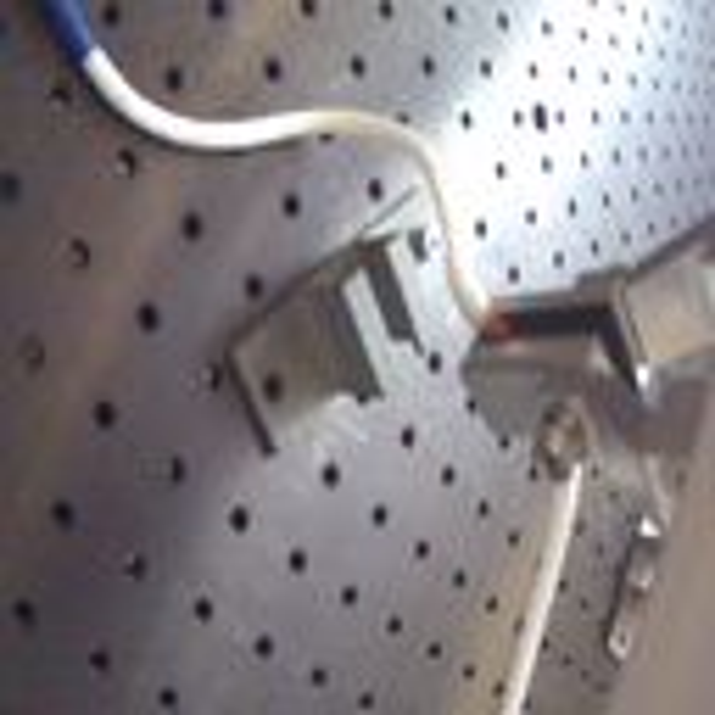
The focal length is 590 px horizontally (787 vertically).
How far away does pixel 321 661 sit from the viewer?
0.20 m

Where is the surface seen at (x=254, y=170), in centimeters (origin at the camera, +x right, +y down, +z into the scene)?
(-3.5, -4.6, 18.1)

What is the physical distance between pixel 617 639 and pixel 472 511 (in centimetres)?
15.0

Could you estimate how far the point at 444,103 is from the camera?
8.98 inches

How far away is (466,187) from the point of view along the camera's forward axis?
0.24 m

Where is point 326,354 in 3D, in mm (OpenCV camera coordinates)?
(-12, -2, 192)

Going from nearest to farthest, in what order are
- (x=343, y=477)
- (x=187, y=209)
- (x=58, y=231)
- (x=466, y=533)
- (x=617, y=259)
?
(x=58, y=231), (x=187, y=209), (x=343, y=477), (x=466, y=533), (x=617, y=259)

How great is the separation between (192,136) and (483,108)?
132 millimetres

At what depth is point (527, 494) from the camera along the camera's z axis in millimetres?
263

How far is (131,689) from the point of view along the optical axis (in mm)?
159

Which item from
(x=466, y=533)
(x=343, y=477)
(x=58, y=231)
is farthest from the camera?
(x=466, y=533)

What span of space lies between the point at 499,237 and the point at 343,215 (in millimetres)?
81

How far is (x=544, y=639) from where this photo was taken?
279 mm

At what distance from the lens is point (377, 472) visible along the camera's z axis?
212 millimetres

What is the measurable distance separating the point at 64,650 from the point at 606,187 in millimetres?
301

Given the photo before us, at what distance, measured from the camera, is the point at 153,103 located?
161 mm

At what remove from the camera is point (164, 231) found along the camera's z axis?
16.5 cm

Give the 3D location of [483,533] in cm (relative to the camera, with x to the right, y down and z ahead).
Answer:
(5.2, 5.6, 24.6)

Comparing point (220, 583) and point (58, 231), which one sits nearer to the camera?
point (58, 231)

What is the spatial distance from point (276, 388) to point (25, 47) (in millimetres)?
112

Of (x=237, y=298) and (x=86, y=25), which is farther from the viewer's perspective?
(x=237, y=298)

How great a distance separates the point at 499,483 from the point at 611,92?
187 mm

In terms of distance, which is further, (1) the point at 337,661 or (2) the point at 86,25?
(1) the point at 337,661
